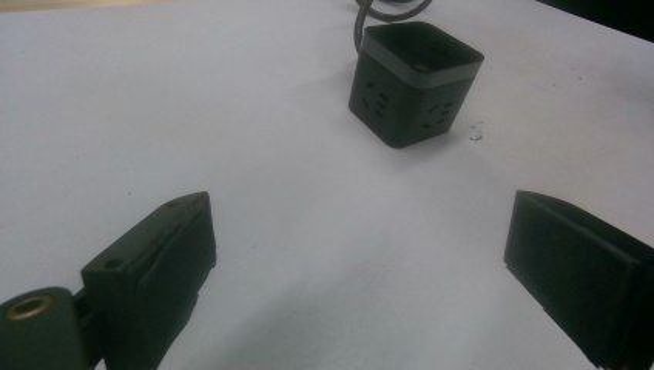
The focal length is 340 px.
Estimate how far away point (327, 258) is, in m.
0.158
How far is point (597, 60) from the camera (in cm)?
38.9
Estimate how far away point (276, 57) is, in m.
0.287
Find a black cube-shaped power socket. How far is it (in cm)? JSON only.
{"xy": [418, 65], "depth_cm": 18.4}
